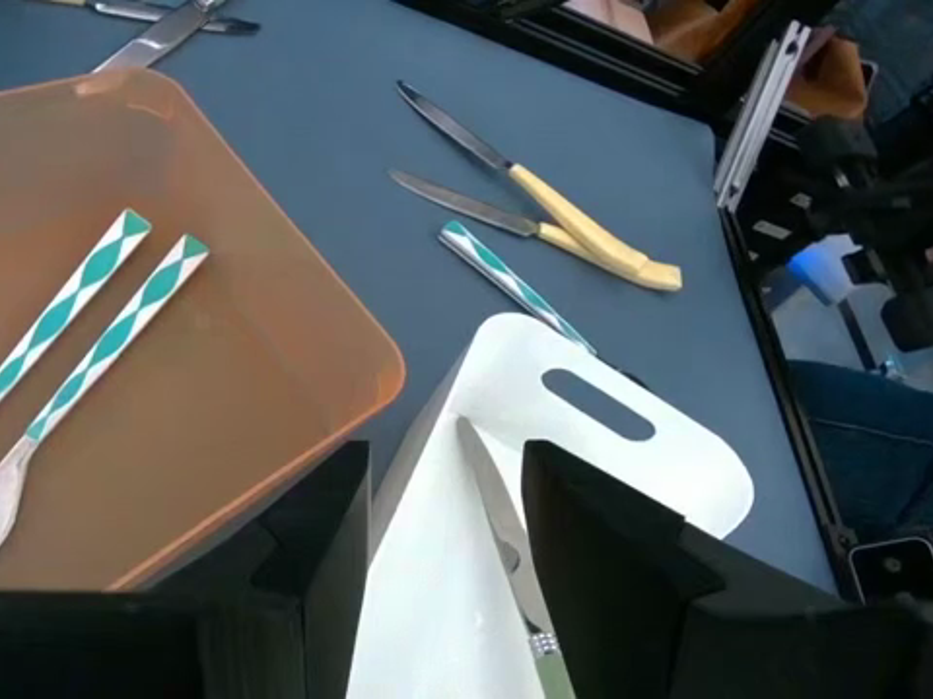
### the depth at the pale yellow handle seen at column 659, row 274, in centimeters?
43

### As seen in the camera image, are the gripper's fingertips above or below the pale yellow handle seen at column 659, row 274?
below

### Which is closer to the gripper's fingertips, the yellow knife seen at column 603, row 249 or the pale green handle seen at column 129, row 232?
pale green handle

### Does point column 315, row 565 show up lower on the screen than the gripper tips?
yes

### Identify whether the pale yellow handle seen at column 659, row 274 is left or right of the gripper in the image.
right

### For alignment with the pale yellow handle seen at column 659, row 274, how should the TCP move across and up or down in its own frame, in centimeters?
right: 18; down: 4

